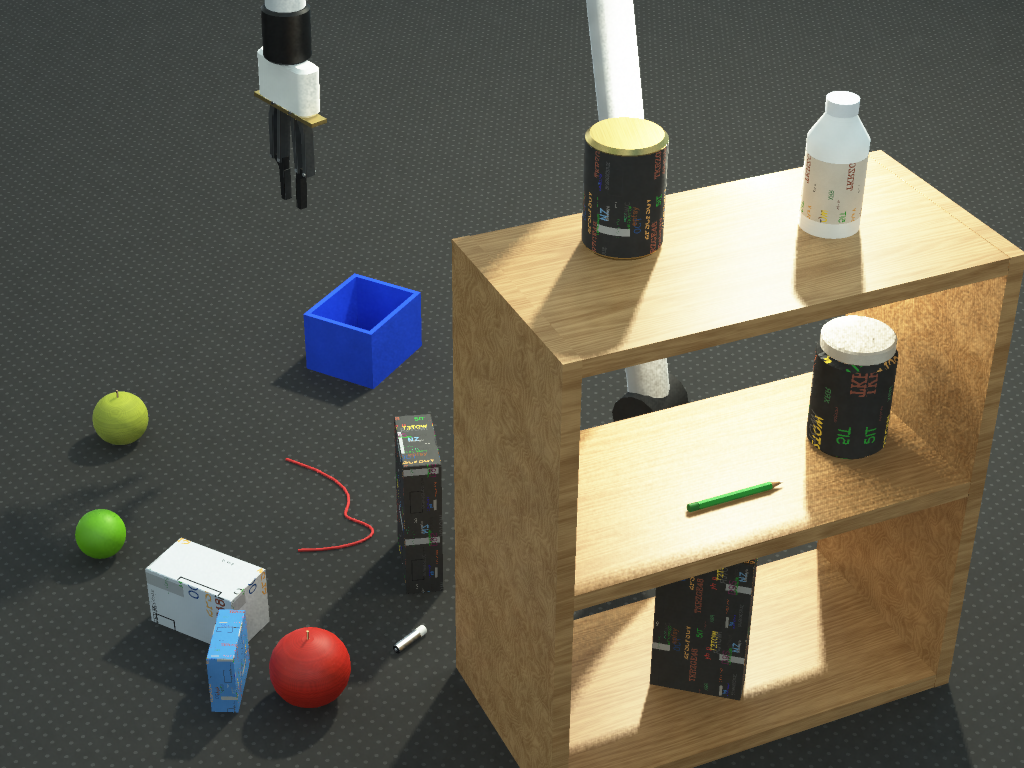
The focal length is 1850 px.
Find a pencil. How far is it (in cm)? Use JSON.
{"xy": [731, 496], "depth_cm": 177.1}
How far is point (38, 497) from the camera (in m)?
2.22
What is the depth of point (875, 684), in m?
1.93
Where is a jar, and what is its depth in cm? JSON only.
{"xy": [852, 387], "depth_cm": 178.3}
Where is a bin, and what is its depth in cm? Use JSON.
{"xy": [359, 346], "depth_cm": 239.7}
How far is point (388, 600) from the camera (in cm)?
206.2
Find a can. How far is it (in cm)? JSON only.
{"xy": [624, 188], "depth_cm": 161.4}
